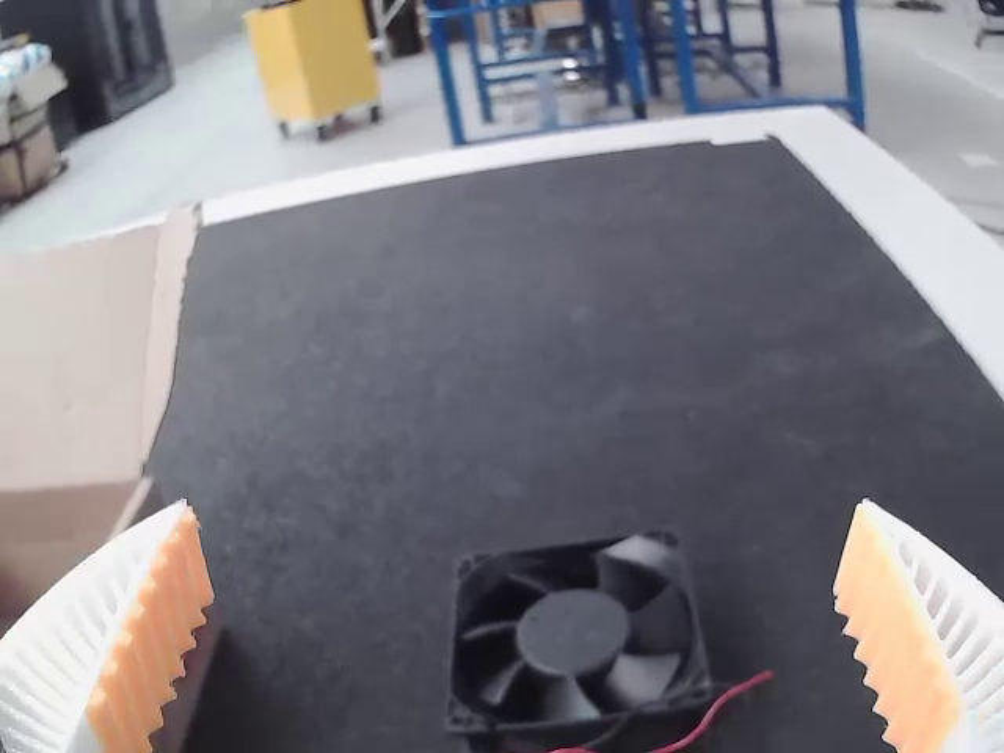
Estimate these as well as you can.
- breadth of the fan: 9.1 centimetres
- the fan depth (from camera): 30.6 centimetres
